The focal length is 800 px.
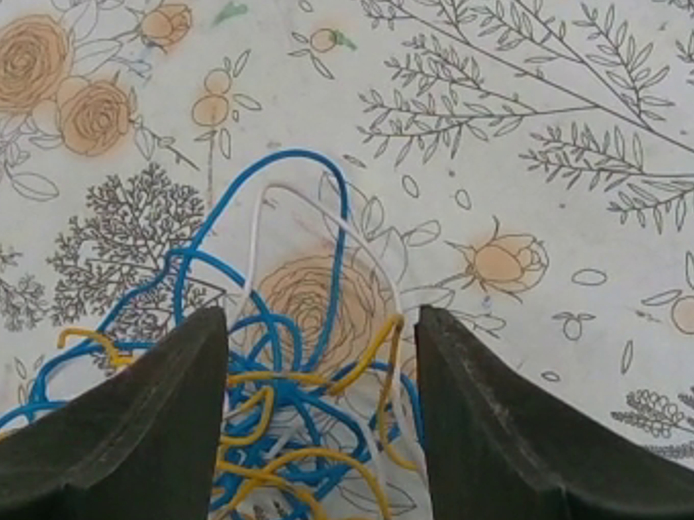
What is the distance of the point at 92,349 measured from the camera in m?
0.243

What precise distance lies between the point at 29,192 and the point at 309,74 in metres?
0.102

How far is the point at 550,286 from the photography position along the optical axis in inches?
8.27

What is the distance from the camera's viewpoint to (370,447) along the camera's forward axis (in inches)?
8.34

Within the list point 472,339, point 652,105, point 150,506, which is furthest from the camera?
point 652,105

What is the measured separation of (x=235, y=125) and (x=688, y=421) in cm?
15.1

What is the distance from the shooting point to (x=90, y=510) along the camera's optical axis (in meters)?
0.067

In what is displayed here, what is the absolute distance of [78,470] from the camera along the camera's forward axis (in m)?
0.075

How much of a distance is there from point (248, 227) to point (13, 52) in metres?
0.119

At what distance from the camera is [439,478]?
0.123 meters

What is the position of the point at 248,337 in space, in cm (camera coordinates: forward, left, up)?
(22.8, 2.8, -2.2)

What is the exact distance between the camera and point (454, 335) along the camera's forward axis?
0.418 ft

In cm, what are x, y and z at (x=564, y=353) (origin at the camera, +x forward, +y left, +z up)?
(20.5, -5.5, -2.4)

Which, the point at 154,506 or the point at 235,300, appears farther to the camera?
the point at 235,300

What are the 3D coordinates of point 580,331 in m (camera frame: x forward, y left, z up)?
(0.205, -0.059, -0.018)

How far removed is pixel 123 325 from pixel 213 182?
51 millimetres

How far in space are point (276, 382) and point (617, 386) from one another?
3.44 inches

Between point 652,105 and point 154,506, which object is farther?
point 652,105

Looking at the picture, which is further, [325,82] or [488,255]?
[325,82]

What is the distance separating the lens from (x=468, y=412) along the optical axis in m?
0.098

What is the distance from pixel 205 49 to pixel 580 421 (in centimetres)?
20.1

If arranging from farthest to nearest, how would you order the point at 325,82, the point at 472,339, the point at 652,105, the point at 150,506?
the point at 325,82
the point at 652,105
the point at 472,339
the point at 150,506

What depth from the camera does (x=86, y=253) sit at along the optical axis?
0.252 meters
